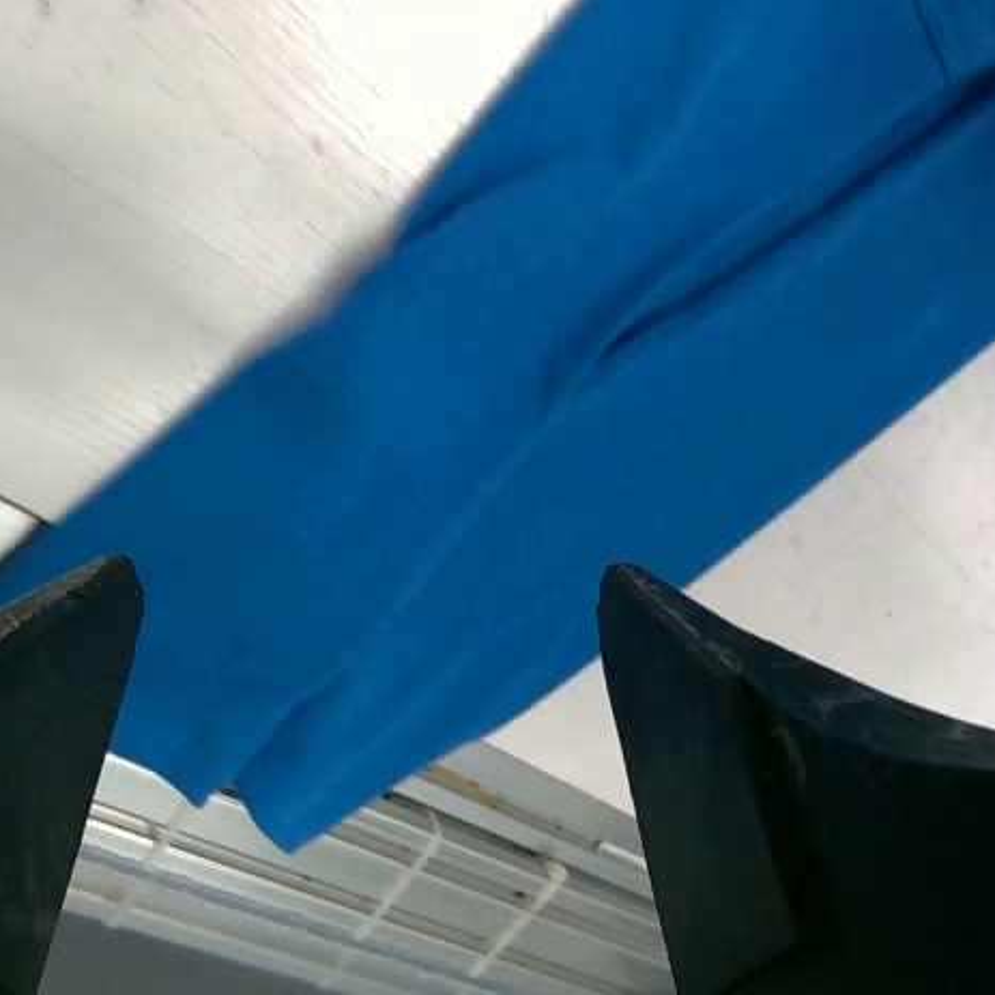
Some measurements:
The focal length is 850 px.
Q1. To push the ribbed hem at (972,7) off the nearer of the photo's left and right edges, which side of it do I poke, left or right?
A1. left

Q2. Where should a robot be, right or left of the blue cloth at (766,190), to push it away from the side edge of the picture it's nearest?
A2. right

